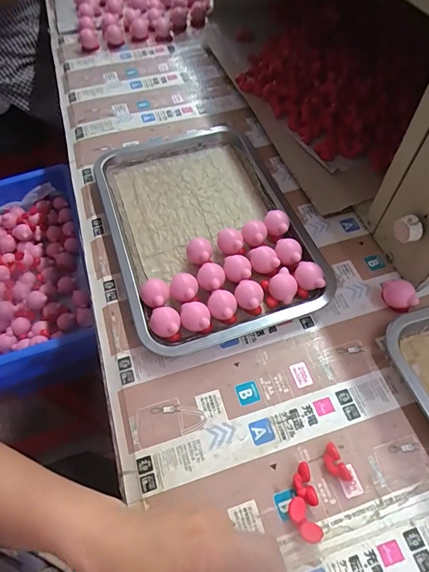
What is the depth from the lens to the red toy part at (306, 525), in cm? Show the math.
Edges: (291, 499), (317, 542)
Actual size across the view ≈ 4.0 cm
Size in pixels = sqrt((317 - 291)^2 + (542 - 499)^2) = 50 px
Focal length ≈ 380 px
Depth = focal length * actual size / size in pixels = 380 * 4.0 / 50 = 30.4 cm
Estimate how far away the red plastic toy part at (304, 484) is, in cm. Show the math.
Edges: (299, 462), (313, 506)
Actual size across the view ≈ 3.8 cm
Size in pixels = sqrt((313 - 299)^2 + (506 - 462)^2) = 46 px
Depth = focal length * actual size / size in pixels = 380 * 3.8 / 46 = 31.4 cm
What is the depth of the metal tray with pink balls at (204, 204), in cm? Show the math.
Edges: (190, 133), (246, 335)
Actual size across the view ≈ 25.4 cm
Size in pixels = sqrt((246 - 190)^2 + (335 - 133)^2) = 210 px
Depth = focal length * actual size / size in pixels = 380 * 25.4 / 210 = 46.0 cm
